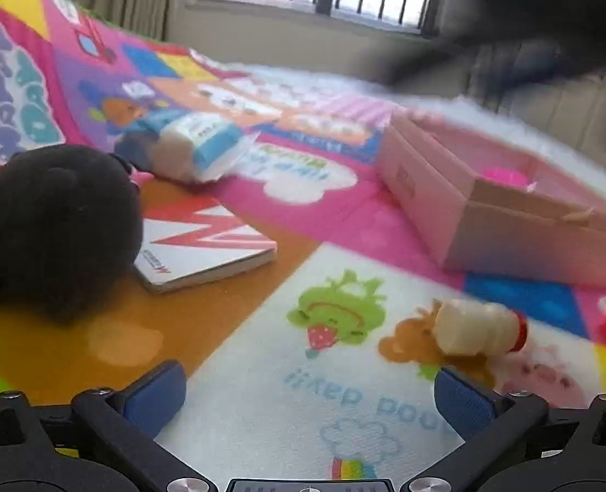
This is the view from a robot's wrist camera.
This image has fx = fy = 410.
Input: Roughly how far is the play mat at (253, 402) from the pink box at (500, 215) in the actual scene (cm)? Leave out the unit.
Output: 19.4
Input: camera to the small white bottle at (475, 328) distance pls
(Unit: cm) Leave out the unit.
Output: 17.3
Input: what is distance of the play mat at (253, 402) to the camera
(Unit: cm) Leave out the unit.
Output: 14.7
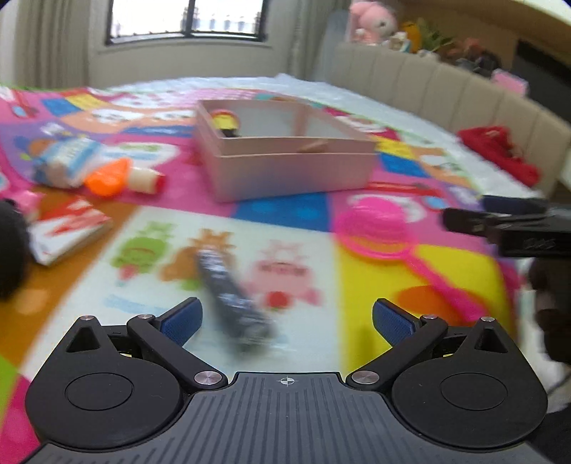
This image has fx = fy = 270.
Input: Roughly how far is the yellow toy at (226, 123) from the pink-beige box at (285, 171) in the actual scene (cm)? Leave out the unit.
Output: 15.4
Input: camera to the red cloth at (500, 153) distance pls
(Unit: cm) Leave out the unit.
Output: 70.2
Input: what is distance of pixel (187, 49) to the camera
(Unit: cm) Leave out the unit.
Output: 161.7
